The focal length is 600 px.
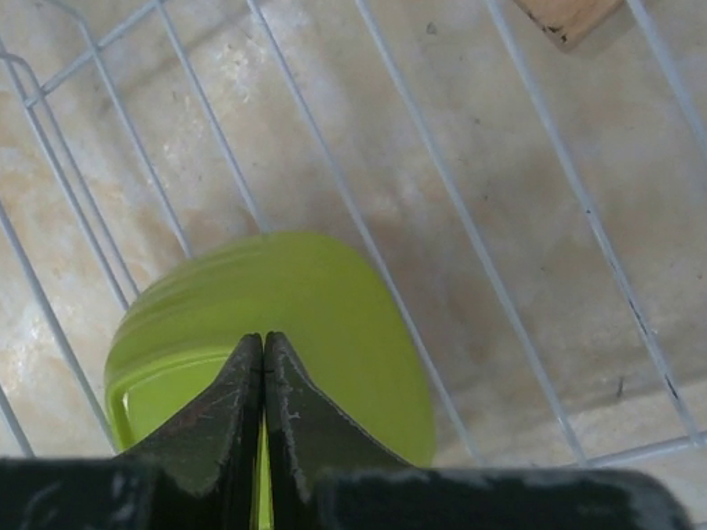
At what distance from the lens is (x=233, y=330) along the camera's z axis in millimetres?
156

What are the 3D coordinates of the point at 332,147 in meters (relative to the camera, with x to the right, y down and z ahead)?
(-0.008, -0.041, 0.212)

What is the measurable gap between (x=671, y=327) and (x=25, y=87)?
0.26 m

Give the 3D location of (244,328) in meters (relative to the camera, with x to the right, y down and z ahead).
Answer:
(-0.029, 0.017, 0.156)

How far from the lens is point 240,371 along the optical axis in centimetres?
11.1

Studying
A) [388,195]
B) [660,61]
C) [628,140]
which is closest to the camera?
[660,61]

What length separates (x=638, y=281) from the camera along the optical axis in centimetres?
19.4

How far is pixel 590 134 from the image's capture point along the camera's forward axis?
0.19 metres

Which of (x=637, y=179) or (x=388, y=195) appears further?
(x=388, y=195)

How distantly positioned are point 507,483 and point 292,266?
0.14m

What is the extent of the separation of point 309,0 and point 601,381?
0.16 meters

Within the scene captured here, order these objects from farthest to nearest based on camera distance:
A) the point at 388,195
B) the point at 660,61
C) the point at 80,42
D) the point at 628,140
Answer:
the point at 80,42
the point at 388,195
the point at 628,140
the point at 660,61

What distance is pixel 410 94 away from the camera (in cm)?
19.8

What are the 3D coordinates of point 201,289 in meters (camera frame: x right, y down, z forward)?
(-0.044, 0.007, 0.167)

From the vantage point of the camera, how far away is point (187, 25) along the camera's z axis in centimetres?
21.8

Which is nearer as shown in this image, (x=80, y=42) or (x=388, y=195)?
(x=388, y=195)

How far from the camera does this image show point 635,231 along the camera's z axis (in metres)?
0.19

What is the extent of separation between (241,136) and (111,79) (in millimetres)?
62

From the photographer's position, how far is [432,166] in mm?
204

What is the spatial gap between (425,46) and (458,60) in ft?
0.04

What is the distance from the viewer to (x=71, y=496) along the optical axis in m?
0.03

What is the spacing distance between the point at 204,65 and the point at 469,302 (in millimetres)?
129

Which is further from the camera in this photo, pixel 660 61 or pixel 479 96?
pixel 479 96
